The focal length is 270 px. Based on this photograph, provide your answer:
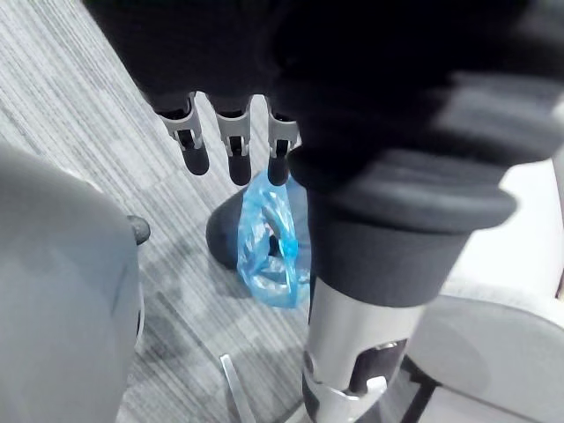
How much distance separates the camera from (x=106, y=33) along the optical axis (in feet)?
0.211

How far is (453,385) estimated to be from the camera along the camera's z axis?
2.796 feet

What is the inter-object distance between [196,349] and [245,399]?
172 millimetres

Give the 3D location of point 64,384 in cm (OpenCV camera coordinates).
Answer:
(-12.3, 9.0, 14.5)

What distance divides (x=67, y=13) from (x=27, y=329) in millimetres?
656

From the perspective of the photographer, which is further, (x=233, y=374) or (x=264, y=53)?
(x=233, y=374)

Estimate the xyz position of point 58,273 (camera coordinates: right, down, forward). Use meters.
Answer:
(-0.135, 0.031, 0.156)

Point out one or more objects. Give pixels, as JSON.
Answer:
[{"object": "blue bag", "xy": [269, 243]}]

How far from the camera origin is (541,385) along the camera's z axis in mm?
567

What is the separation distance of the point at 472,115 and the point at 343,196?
2.7 cm

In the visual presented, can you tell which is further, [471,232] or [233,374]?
[233,374]

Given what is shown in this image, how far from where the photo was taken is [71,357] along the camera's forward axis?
0.497 feet

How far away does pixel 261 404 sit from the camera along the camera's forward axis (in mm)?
677

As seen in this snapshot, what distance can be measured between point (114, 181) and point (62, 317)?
459mm

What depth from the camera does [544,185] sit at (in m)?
0.772

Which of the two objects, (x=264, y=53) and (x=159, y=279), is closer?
(x=264, y=53)

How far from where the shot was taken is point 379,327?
0.071 m

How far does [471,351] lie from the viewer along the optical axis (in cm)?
62.7
